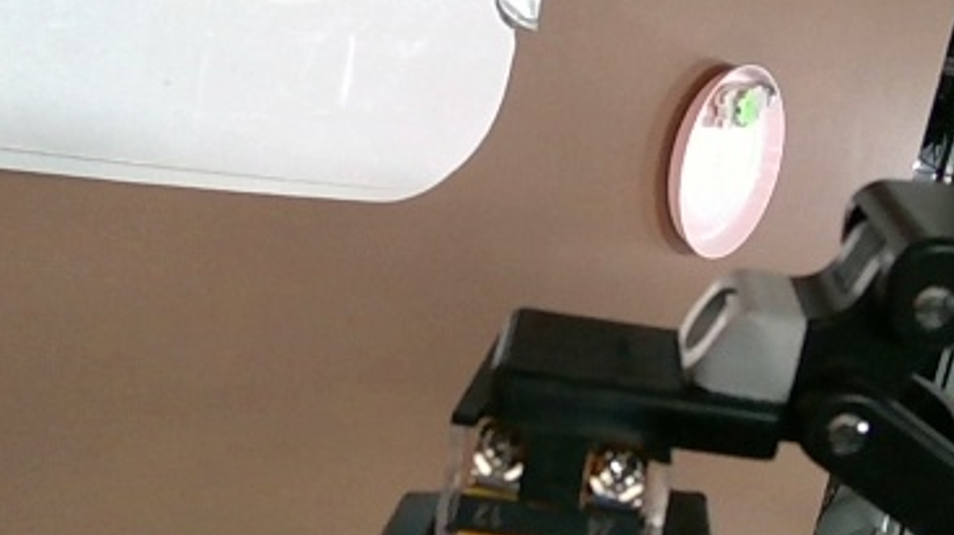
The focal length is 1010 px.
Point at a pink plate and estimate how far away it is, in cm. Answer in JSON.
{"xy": [726, 151], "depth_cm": 91.6}
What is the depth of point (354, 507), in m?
0.661
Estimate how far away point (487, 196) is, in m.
0.693
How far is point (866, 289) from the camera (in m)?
0.131
